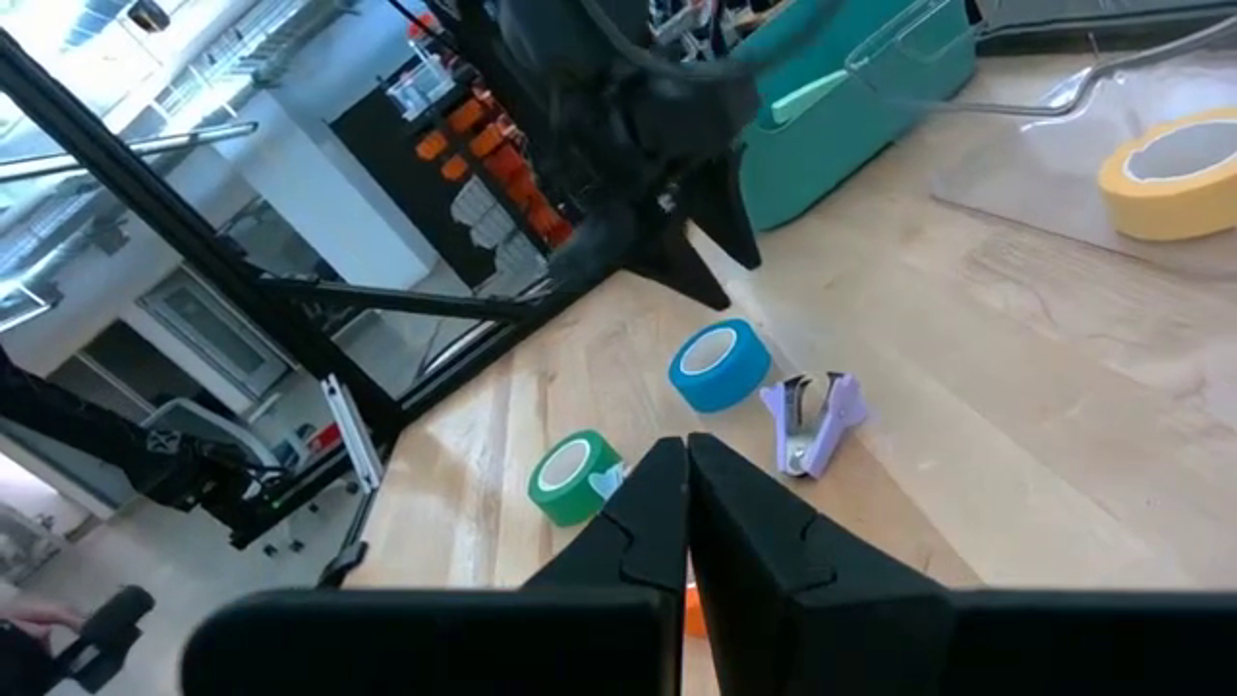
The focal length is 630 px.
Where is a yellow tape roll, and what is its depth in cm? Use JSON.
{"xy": [1170, 173], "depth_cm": 27.4}
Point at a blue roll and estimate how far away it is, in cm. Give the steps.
Position in the image: (719, 368)
Opposite edges: (680, 392), (758, 340)
Size in the image = sqrt((758 - 680)^2 + (392 - 340)^2) = 94 px
Actual size ≈ 5.8 cm
Depth = focal length * actual size / size in the image = 630 * 5.8 / 94 = 38.9 cm
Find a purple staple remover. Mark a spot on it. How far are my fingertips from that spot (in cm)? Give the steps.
Where the fingertips would meet: pixel (683, 460), depth ≈ 10.9 cm
Purple staple remover: pixel (808, 437), depth ≈ 30.7 cm
Ahead = object depth - fingertip depth = 30.7 - 10.9 = 19.8 cm
Right of the fingertips ≈ 8.1 cm
Down from the fingertips ≈ 2.3 cm
Straight-line distance = sqrt(ahead^2 + right^2 + down^2) = sqrt(19.8^2 + 8.1^2 + 2.3^2) = 21.5 cm
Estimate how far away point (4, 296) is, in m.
3.998
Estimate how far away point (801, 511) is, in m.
0.075
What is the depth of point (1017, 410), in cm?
26.3
